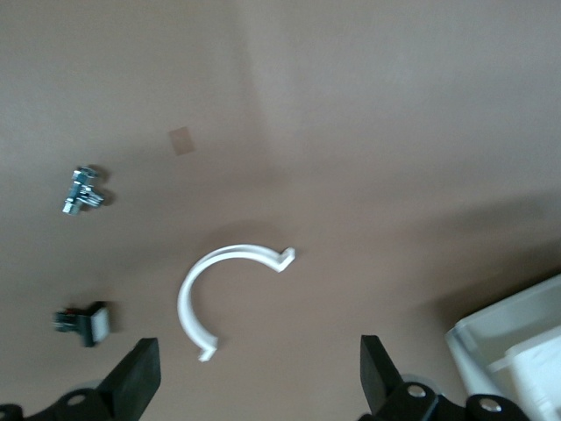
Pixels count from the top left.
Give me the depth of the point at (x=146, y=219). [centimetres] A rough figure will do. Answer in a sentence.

Measured from the camera, the point at (x=146, y=219) is 43 centimetres away.

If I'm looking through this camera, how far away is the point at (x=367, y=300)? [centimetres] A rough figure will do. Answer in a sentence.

From the lens, the point at (x=367, y=300) is about 49 centimetres away.

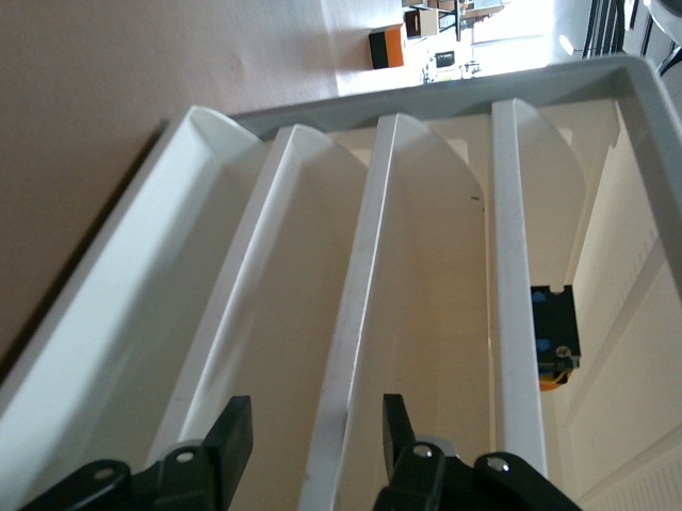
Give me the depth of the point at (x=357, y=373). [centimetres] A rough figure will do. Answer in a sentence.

Measured from the camera, the point at (x=357, y=373) is 17 centimetres away.

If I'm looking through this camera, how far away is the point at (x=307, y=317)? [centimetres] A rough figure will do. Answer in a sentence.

From the lens, the point at (x=307, y=317) is about 26 centimetres away.

